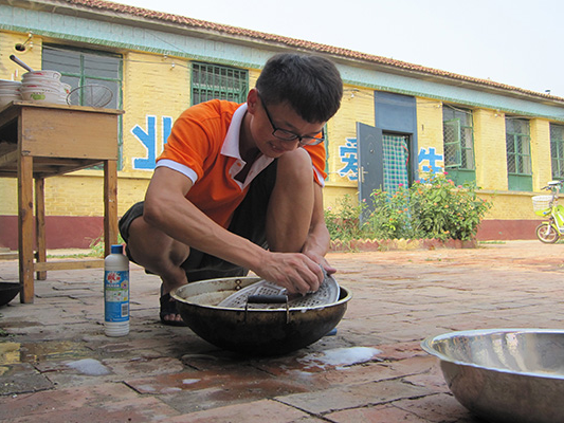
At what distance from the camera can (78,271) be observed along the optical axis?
530cm

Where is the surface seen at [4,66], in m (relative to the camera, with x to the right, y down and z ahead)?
(-4.68, -2.45, 8.61)

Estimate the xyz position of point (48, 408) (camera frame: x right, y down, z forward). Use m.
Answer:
(-0.56, 0.47, 1.22)

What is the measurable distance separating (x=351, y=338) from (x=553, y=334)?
83cm

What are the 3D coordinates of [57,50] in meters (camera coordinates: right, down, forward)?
(-4.05, -2.91, 9.22)

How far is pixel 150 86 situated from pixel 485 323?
8.90 metres

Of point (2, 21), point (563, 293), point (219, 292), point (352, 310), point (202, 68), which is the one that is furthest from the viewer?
point (202, 68)

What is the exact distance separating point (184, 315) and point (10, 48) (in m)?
8.87

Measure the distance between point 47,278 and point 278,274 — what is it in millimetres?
3497

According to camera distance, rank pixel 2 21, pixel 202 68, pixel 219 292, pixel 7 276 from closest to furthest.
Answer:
pixel 219 292, pixel 7 276, pixel 2 21, pixel 202 68

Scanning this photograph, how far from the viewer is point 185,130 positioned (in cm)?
189

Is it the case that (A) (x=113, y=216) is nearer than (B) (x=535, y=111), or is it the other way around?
(A) (x=113, y=216)

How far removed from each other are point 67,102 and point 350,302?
2.18m

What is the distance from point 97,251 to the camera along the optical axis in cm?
772

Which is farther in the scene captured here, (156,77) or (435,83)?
(435,83)

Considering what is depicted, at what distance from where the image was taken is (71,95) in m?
3.58

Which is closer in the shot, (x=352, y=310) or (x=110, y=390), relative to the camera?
(x=110, y=390)

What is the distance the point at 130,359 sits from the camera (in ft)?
5.60

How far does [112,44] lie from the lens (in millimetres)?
9514

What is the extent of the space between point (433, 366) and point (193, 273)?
1.29 metres

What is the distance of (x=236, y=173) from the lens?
2.06m

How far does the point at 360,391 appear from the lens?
1344 mm

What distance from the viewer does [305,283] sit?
5.29ft
